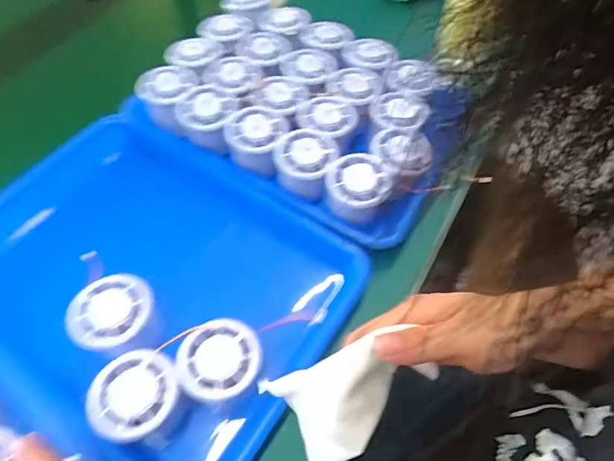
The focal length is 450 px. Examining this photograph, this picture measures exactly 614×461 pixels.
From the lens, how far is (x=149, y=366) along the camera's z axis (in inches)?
12.48

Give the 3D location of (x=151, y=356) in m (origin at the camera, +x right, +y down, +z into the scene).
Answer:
(-0.112, 0.090, 0.322)

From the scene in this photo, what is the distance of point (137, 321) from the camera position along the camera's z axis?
1.101 ft

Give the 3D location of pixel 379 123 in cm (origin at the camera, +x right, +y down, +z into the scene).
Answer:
(7.3, -10.8, 45.1)

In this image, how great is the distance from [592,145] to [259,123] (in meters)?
0.354

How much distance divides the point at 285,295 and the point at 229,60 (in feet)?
0.849

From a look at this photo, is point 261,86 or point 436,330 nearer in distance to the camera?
point 436,330

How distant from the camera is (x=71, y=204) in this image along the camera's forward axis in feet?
1.459

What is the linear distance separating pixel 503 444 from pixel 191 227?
13.41 inches

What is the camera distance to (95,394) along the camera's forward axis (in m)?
0.305

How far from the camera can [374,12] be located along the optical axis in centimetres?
65.7

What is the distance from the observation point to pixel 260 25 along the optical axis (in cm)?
51.2

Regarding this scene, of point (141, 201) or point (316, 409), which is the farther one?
point (141, 201)

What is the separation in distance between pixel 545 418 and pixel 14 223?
497 mm

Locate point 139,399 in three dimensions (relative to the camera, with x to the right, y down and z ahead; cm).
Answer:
(-11.4, 11.5, 30.6)

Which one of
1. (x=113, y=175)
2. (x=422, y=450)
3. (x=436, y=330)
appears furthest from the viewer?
(x=113, y=175)

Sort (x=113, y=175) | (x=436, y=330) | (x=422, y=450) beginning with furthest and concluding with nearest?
1. (x=113, y=175)
2. (x=422, y=450)
3. (x=436, y=330)

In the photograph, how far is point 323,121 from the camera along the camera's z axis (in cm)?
45.0

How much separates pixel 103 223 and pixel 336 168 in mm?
242

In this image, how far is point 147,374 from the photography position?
1.030 feet

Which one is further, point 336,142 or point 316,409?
point 336,142

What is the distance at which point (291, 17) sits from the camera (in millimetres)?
520

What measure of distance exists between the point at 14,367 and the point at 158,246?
16.7 cm
